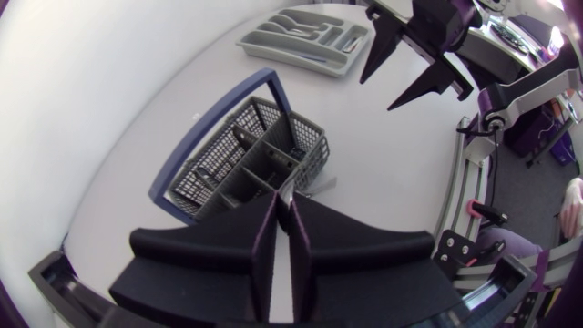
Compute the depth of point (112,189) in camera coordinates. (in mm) 458 millimeters.
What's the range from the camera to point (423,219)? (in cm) 29.7 centimeters.
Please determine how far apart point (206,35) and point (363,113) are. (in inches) 26.2 inches.
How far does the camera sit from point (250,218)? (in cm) 6.7 centimeters.
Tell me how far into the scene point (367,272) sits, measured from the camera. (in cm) 3.9 centimeters.
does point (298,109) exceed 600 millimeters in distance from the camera No.
